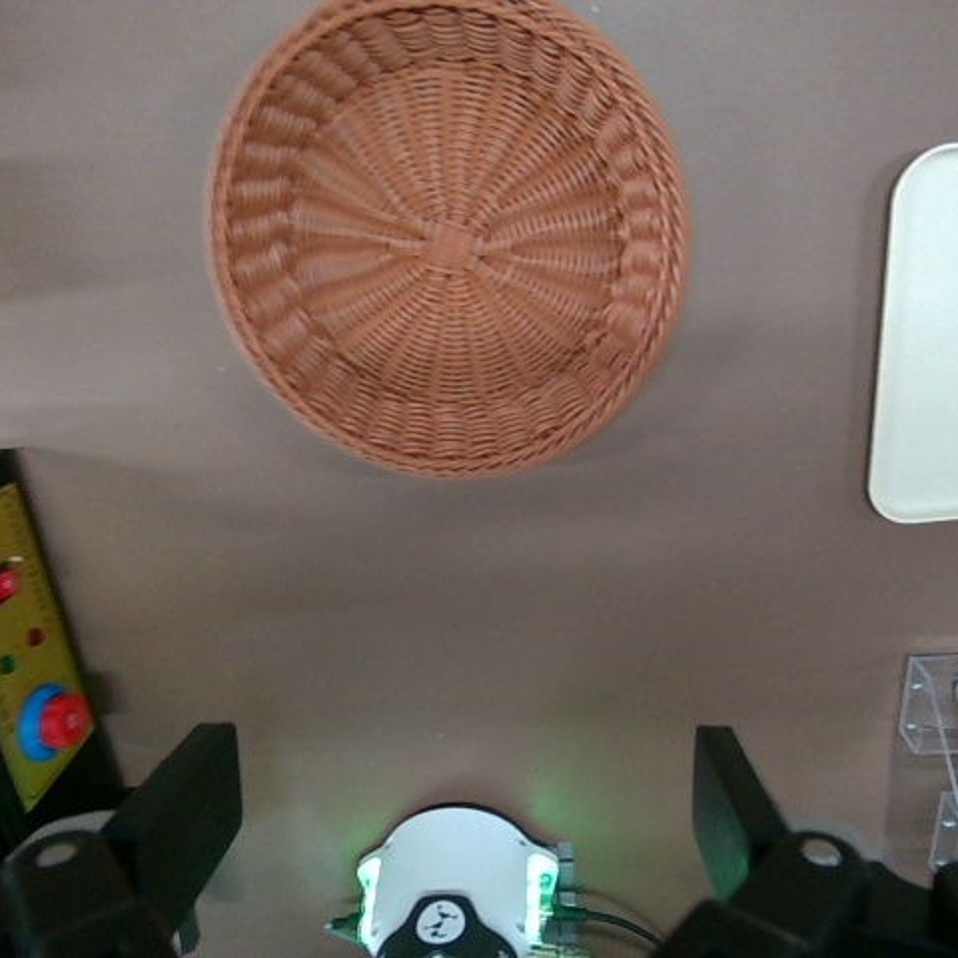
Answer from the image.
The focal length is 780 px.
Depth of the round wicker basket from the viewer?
0.505 metres.
